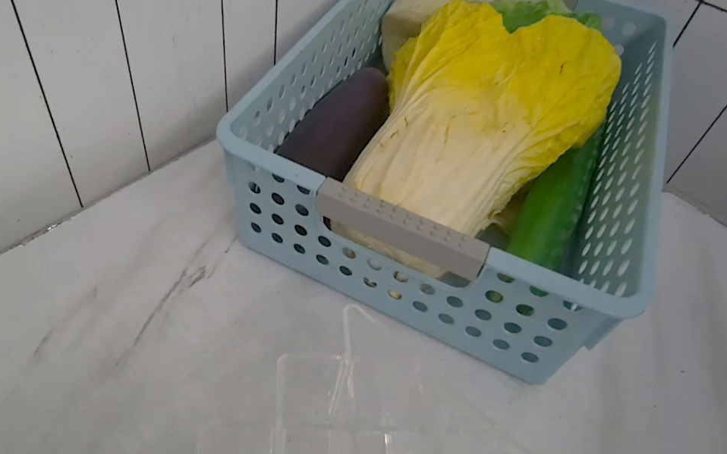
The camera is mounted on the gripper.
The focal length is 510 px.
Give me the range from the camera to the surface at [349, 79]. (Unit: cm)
39 cm from the camera.
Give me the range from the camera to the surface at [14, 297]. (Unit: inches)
That's 10 in.
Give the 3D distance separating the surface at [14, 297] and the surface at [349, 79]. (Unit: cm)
I get 27 cm.
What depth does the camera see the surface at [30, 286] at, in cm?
Its depth is about 26 cm.
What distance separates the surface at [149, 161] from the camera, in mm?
367 mm.
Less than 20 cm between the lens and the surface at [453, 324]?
no
